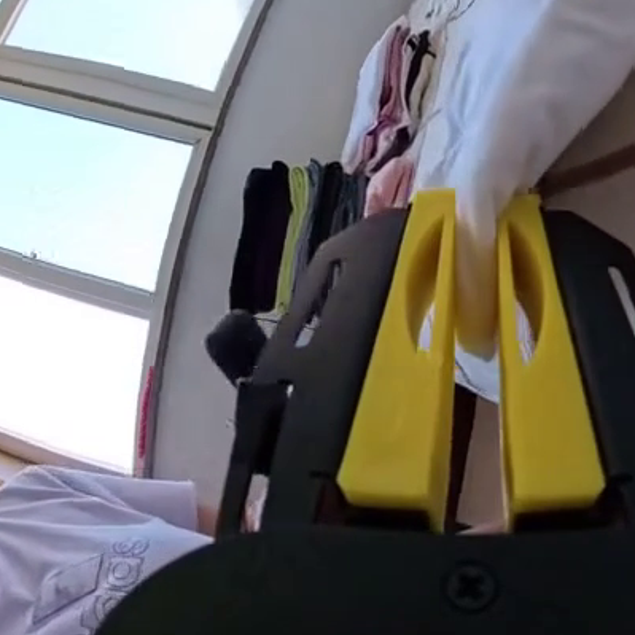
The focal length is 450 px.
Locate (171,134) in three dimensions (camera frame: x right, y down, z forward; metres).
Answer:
(-0.577, -0.638, 1.583)

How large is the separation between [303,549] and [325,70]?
1603 millimetres

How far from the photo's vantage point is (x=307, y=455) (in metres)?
0.072

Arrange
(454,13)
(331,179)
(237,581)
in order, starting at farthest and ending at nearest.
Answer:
1. (331,179)
2. (454,13)
3. (237,581)

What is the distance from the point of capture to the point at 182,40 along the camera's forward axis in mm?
1569

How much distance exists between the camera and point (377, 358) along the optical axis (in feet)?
0.262

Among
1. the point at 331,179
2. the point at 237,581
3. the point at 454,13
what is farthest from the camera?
the point at 331,179

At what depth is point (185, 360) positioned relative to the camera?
4.829 ft

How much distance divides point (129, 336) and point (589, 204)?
1.631 meters

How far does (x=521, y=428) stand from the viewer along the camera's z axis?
0.064 meters

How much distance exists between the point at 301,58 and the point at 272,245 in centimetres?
81.4

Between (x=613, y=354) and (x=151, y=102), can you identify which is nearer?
(x=613, y=354)

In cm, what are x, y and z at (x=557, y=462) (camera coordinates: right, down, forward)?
(3.4, 2.3, 5.9)

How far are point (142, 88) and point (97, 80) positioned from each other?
19.8cm

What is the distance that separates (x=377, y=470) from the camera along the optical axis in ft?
0.222

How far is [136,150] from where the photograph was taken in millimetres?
1597

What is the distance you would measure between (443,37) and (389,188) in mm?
302

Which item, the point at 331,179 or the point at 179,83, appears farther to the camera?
the point at 179,83

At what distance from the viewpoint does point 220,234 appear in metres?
1.457

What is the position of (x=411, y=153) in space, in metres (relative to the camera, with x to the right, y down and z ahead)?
(0.142, -0.264, 0.680)

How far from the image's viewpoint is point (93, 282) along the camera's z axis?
1.589 metres

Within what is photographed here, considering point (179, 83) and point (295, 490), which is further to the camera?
point (179, 83)
